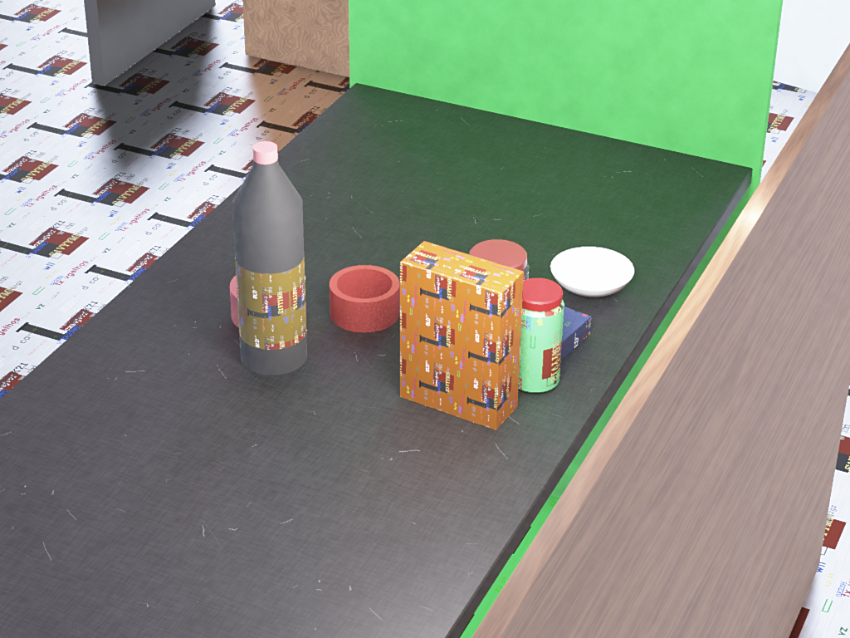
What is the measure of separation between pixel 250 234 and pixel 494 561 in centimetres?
51.8

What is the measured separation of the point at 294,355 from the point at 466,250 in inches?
15.11

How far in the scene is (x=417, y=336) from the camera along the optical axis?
2.28 metres

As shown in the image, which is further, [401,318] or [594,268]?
[594,268]

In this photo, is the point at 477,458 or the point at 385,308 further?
the point at 385,308

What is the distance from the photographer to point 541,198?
278.1 centimetres

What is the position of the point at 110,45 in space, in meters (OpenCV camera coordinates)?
(-0.819, -0.713, 4.770)

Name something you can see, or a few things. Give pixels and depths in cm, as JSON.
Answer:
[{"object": "jar", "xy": [540, 336], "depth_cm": 229.9}]

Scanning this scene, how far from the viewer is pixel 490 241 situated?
2.45 m

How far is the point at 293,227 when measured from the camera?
2.28 metres

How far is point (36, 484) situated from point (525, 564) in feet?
2.89

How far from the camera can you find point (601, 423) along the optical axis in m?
3.25

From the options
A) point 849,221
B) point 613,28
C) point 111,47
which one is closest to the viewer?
point 849,221

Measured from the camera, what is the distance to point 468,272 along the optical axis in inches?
87.16

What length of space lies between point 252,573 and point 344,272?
575mm

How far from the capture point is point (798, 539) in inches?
113.77

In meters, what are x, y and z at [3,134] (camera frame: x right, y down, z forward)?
(-1.051, -0.461, 4.565)

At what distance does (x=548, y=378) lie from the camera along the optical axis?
7.675 ft
